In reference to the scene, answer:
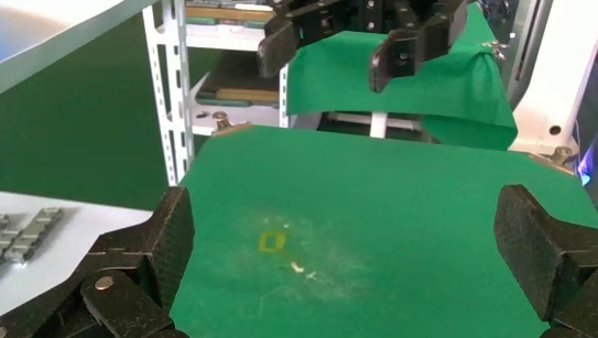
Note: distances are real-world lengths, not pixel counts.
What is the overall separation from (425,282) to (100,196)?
5.567 ft

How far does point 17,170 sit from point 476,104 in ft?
6.141

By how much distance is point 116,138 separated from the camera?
2319 millimetres

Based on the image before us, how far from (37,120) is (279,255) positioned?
228.8 centimetres

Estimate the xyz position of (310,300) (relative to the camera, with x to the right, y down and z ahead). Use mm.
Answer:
(12, 138, 506)

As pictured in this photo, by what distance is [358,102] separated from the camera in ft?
4.877

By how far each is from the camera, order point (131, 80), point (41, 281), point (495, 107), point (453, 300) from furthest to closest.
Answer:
point (131, 80), point (495, 107), point (41, 281), point (453, 300)

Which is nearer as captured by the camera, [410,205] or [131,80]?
[410,205]

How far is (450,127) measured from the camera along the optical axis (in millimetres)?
1427

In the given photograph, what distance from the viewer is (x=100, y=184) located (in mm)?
2009

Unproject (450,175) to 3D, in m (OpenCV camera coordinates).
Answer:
(0.231, 0.010, 0.720)

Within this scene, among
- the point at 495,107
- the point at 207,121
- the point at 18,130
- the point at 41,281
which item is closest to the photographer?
the point at 41,281

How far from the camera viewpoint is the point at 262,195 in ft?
2.151

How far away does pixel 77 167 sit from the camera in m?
2.101

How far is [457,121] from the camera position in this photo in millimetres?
1410

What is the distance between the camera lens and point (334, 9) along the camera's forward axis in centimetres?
37.0

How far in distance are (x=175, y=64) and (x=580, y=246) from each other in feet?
1.943

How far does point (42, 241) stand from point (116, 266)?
2.253 feet

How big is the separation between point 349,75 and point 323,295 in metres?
1.028

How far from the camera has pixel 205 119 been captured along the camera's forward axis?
5.655ft

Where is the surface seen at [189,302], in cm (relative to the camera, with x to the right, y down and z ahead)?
(-11.2, 13.7, 49.4)

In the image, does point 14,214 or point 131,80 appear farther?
point 131,80
